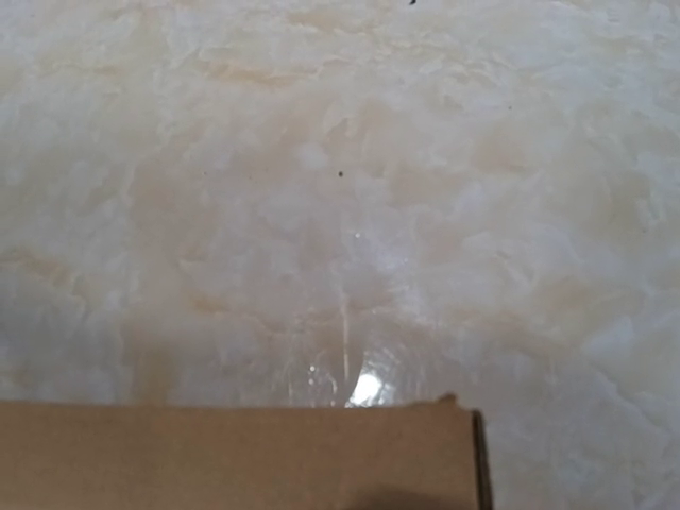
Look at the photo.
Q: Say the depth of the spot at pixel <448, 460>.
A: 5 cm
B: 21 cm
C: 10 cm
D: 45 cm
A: C
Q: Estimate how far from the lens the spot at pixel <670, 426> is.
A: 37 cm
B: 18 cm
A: B
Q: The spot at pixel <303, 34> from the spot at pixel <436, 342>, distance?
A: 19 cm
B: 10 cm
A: A
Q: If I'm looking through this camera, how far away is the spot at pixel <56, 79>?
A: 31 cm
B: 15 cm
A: A
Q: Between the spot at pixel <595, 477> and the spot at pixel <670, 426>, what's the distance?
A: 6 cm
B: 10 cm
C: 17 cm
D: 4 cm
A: D
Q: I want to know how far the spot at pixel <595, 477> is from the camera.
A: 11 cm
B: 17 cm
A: B
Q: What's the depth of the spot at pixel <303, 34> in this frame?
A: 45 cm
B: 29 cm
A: B
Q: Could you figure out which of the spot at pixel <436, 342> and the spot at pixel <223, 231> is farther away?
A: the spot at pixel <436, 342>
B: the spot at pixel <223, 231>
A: B
